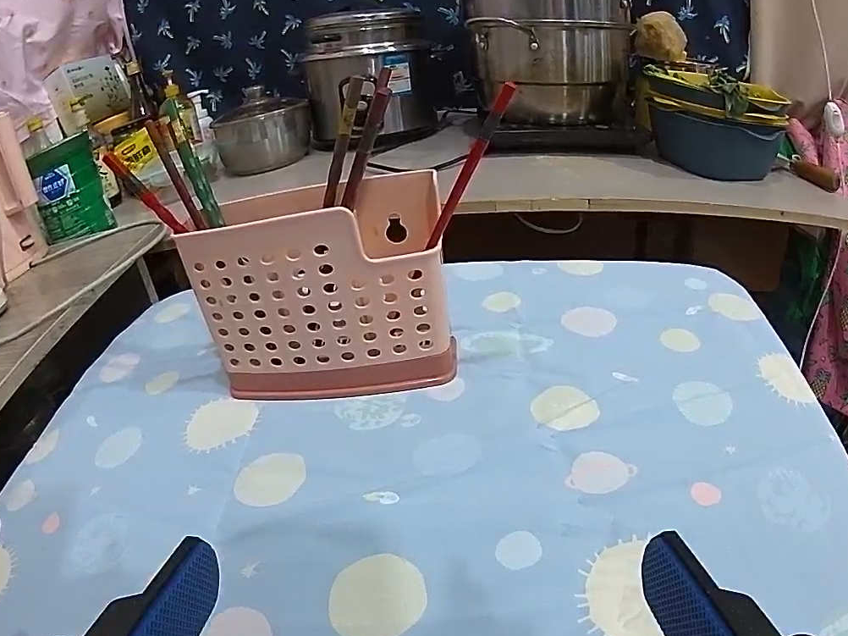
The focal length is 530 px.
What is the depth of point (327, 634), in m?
0.246
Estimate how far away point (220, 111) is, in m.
1.097
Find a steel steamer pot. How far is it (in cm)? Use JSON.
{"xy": [547, 1], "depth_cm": 59.1}
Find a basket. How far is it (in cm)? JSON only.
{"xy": [316, 302], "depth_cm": 34.8}
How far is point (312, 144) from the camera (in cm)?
90.6
